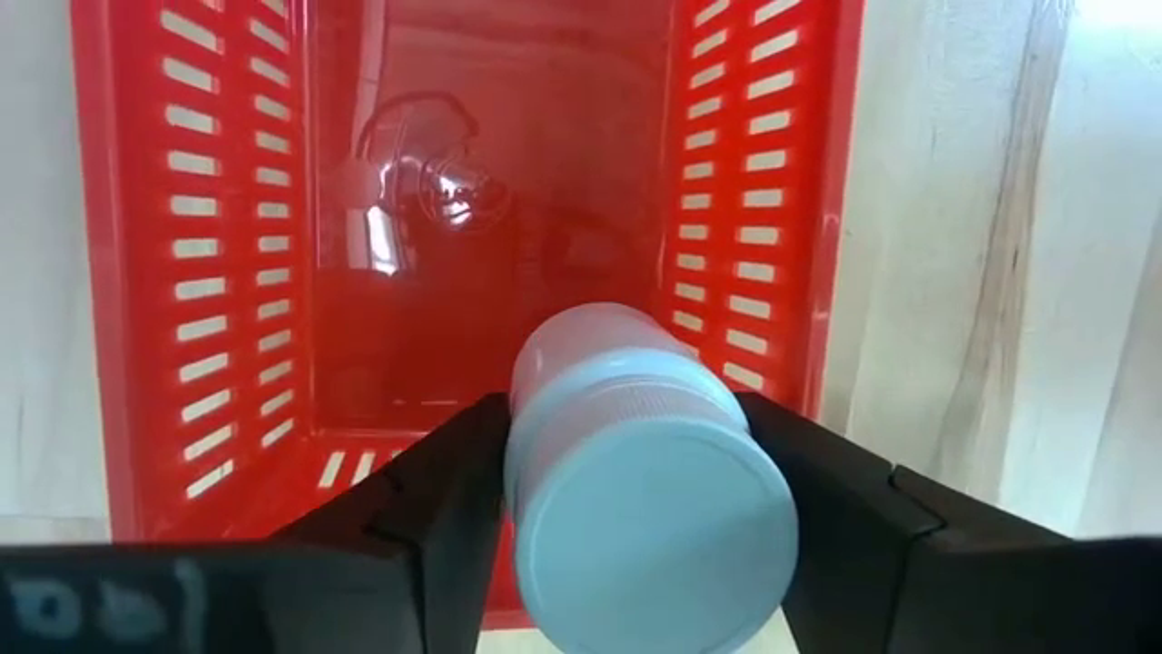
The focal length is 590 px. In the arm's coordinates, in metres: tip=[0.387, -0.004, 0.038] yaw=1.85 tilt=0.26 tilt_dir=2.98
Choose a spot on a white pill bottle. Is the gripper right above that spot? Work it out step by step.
White pill bottle: pixel (640, 491)
Going straight down, the gripper lands at: (631, 426)
Offset right in the picture ~ -0.008 m
Offset up in the picture ~ 0.005 m (measured parallel to the ground, though from here the point appears below the landing spot)
Picture right, in the arm's axes = (cos(yaw), sin(yaw)) = (cos(1.85), sin(1.85)) = (-0.276, 0.961)
Picture up, in the arm's axes = (-sin(yaw), cos(yaw)) = (-0.961, -0.276)
Move = offset right * picture right + offset up * picture up = -0.008 * (-0.276, 0.961) + 0.005 * (-0.961, -0.276) = (-0.003, -0.009) m
New position = tip + move = (0.387, -0.004) + (-0.003, -0.009) = (0.384, -0.013) m
Length of the move = sqrt((-0.003)**2 + (-0.009)**2) = 0.009 m
Lined up (within 0.02 m)? 0.009 < 0.02, so yes
